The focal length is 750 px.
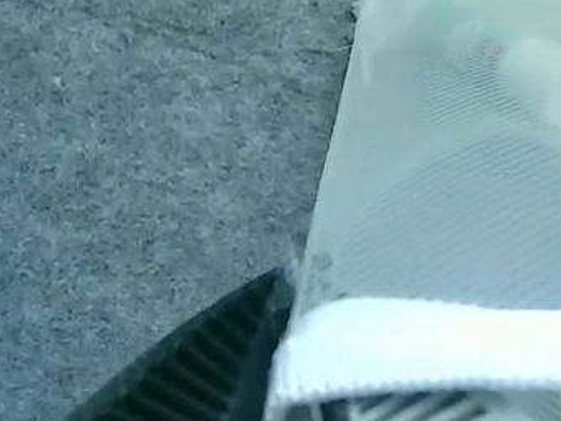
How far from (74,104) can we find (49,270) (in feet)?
0.20

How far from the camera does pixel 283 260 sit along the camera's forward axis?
267mm

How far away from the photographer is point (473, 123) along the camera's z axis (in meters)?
0.25

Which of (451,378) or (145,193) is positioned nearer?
(451,378)

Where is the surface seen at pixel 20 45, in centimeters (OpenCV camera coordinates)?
(-9.6, -6.1, 28.2)

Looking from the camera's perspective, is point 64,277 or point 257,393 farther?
point 64,277

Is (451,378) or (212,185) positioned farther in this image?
(212,185)

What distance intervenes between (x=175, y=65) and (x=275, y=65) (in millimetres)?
37

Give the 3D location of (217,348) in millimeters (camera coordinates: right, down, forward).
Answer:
(-9, 20, 113)

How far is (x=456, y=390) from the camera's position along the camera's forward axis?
0.10m

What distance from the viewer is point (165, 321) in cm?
27.2

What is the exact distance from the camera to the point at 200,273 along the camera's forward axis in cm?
27.1

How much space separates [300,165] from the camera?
26.8 cm

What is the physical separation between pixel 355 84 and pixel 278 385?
0.17 metres

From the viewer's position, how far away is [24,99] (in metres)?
0.28

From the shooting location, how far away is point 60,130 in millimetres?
279

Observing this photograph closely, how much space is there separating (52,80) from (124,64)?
2.7cm

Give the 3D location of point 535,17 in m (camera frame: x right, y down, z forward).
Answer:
(0.088, -0.067, 0.254)

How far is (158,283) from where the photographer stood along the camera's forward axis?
0.896 ft

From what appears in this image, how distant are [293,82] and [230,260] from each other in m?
0.07

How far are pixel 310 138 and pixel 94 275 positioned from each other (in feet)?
0.30
